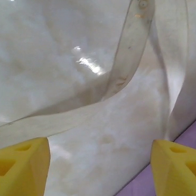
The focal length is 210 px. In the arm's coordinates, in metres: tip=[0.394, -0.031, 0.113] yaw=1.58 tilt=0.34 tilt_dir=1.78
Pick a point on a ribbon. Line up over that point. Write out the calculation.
Ribbon: at (129, 61)
Spot straight below the gripper: (63, 71)
Offset right in the image ≈ 0.061 m
Offset up in the image ≈ 0.003 m
Image right, in the arm's axes = (cos(yaw), sin(yaw)) = (cos(1.58), sin(1.58)) = (-0.009, 1.000)
Image up, in the arm's axes = (-sin(yaw), cos(yaw)) = (-1.000, -0.009)
Move = offset right × image right + offset up × image up = 0.061 × (-0.009, 1.000) + 0.003 × (-1.000, -0.009) = (-0.004, 0.061) m
Goal = tip + move = (0.394, -0.031) + (-0.004, 0.061) = (0.390, 0.030) m
Length of the move = √((-0.004)² + 0.061²) = 0.061 m
Already lined up (within 0.02 m)? 0.061 ≥ 0.02, so no
